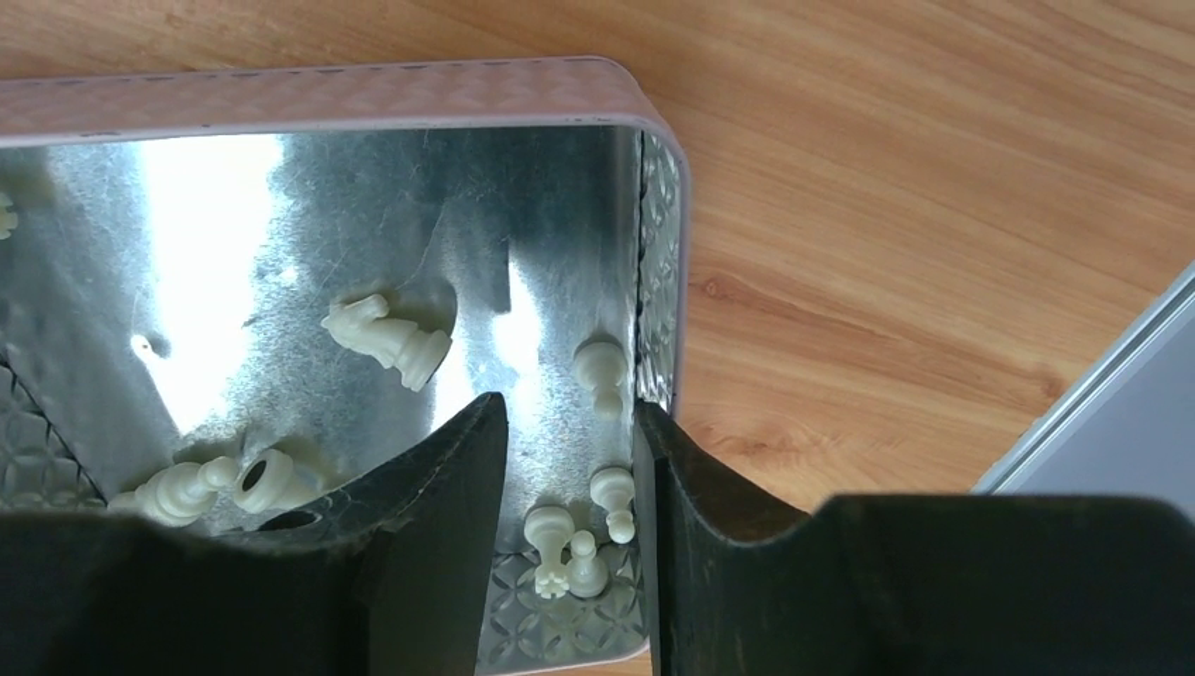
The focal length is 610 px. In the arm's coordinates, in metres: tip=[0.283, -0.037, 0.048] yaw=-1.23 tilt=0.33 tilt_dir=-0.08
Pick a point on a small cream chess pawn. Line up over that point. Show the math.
Small cream chess pawn: pixel (586, 566)
Going straight down, the gripper lands at: (556, 339)
Gap right in the picture ≈ 0.004 m
Gap up in the picture ≈ -0.080 m
Picture right, in the arm's axes = (cos(yaw), sin(yaw)) = (cos(-1.23), sin(-1.23)) = (0.334, -0.942)
Picture up, in the arm's axes = (-sin(yaw), cos(yaw)) = (0.942, 0.334)
Move = gap right * picture right + gap up * picture up = 0.004 * (0.334, -0.942) + (-0.080) * (0.942, 0.334) = (-0.074, -0.030) m
New position = tip + move = (0.283, -0.037) + (-0.074, -0.030) = (0.209, -0.067) m
Length of the move = sqrt((-0.074)^2 + (-0.030)^2) = 0.080 m
Lined up before the move (within 0.02 m)? 0.080 >= 0.02, so no
